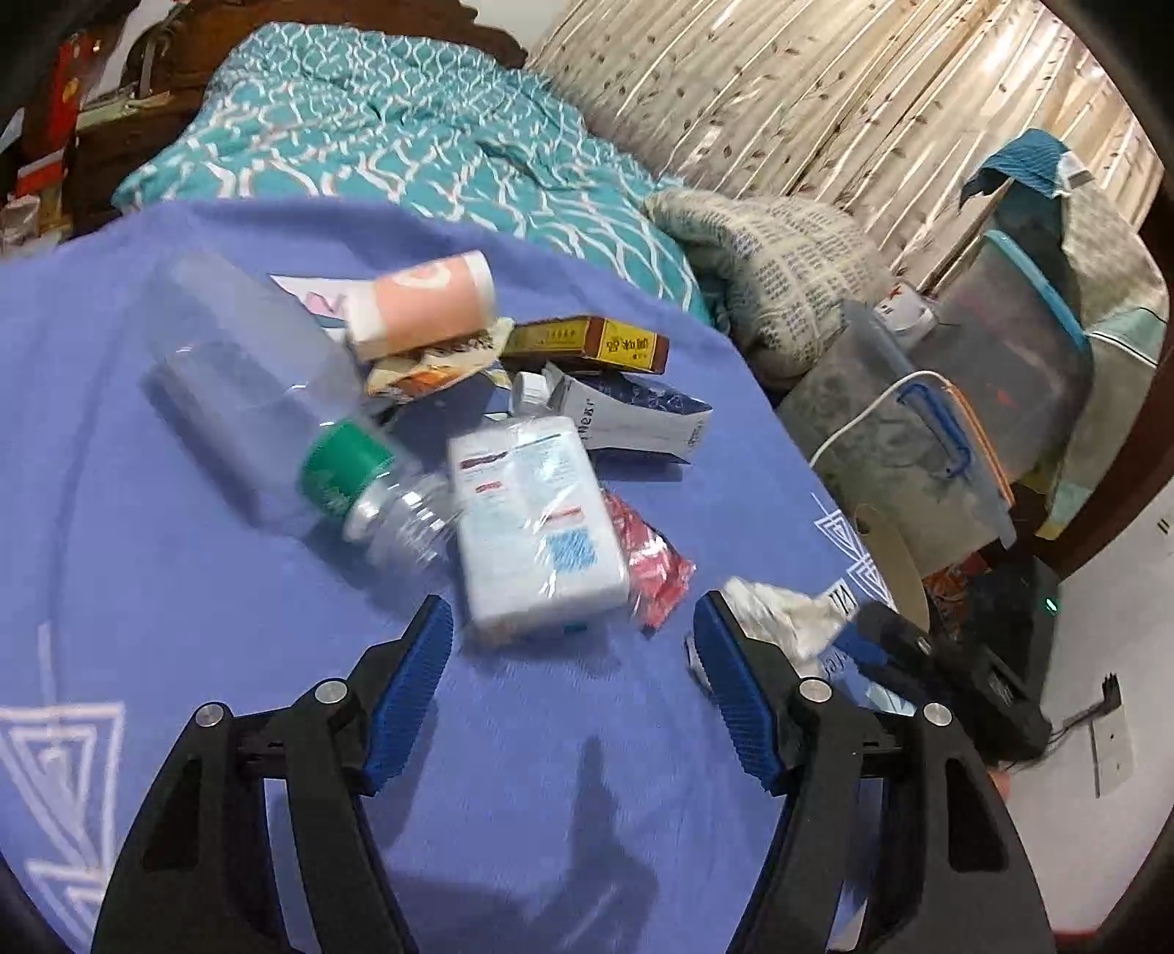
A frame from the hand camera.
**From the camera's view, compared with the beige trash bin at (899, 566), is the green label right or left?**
Left.

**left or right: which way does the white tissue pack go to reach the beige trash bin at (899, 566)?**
Right.

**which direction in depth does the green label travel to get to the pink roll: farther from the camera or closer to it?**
Farther.

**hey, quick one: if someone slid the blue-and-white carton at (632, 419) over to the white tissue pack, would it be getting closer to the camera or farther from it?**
Closer.

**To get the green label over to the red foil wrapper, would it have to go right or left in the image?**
Right.

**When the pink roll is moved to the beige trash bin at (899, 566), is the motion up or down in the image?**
Down.

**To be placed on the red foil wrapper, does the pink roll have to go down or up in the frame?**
Down.

